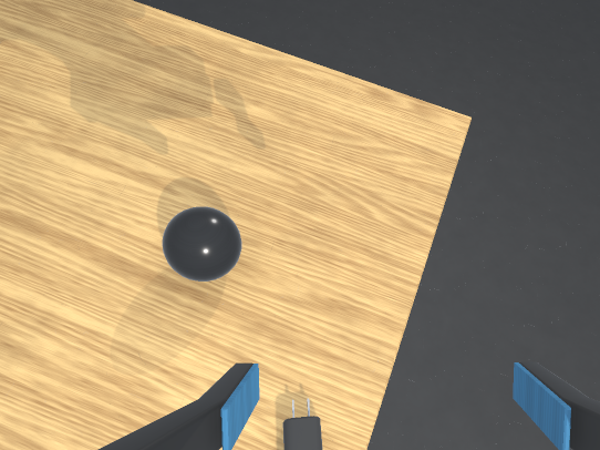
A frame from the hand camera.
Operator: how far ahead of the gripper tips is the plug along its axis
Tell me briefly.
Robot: About 17.0 centimeters along the axis.
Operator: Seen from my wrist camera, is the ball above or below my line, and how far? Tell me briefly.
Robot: Around 3.6 centimeters up, I think.
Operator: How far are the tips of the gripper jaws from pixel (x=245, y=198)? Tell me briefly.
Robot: Roughly 36.9 centimeters.
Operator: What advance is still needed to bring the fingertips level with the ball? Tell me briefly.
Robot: The ball: 21.9 centimeters.
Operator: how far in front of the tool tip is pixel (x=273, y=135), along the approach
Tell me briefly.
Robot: 39.8 centimeters forward.
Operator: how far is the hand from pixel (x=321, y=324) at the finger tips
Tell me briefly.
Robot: Estimated at 26.4 centimeters.
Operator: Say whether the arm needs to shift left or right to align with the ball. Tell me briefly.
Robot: Hmm, left.
